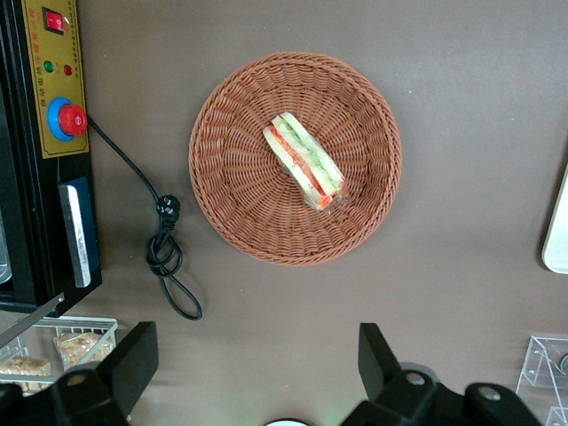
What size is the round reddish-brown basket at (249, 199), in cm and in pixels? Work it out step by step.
Actual size ≈ 29.0 cm
Edge pixels: (295, 52), (295, 264)
Size in the image = 264 − 52 = 212 px
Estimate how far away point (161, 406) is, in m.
0.681
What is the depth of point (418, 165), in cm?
51.4
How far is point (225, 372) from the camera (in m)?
0.647
